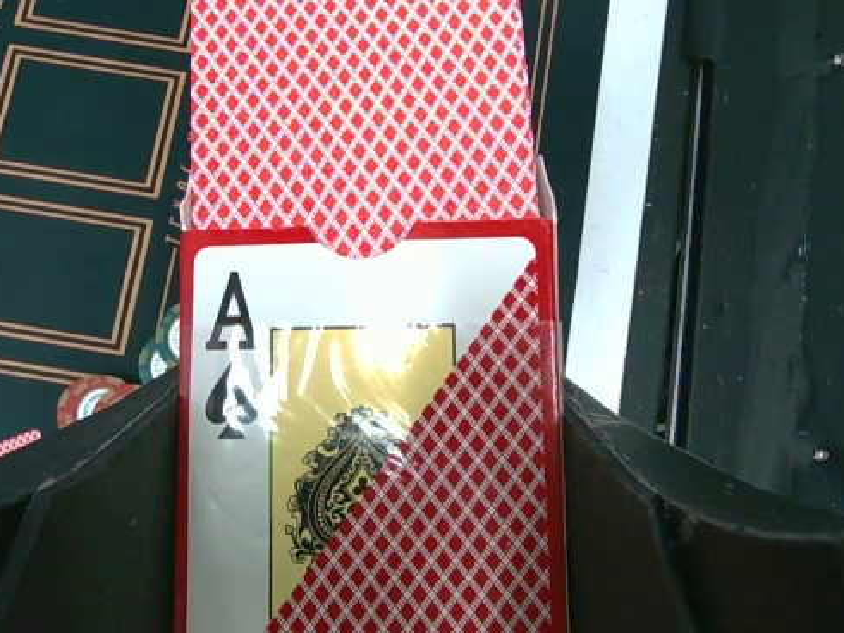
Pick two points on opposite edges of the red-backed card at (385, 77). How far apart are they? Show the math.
True span ≈ 6.2 cm
Edges: (191, 97), (525, 63)
Span in pixels = √((525 − 191)² + (97 − 63)²) = 336 px
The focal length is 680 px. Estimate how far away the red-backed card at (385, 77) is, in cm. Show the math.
Distance = focal length × true span ÷ span in pixels = 680 × 6.2 ÷ 336 = 12.5 cm
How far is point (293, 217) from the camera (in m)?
0.118
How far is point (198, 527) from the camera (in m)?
0.061
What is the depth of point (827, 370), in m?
0.389
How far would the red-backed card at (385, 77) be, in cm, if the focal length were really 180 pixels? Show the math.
Distance = focal length × true span ÷ span in pixels = 180 × 6.2 ÷ 336 = 3.3 cm
